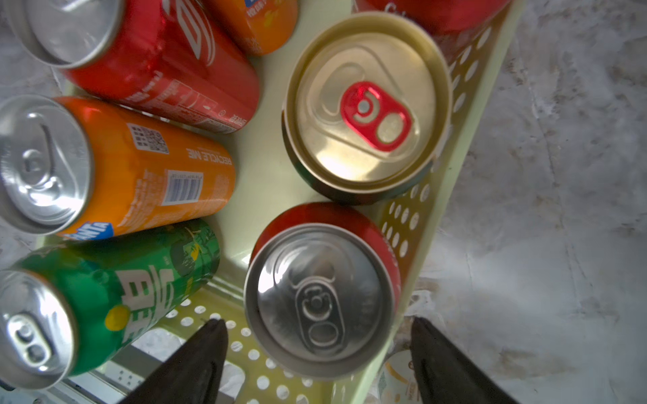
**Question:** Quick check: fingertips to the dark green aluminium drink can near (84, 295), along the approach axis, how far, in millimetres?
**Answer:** 12 millimetres.

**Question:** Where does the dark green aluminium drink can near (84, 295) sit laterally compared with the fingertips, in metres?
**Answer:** 0.109 metres to the left.

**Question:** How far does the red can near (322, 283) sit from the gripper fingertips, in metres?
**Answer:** 0.027 metres.

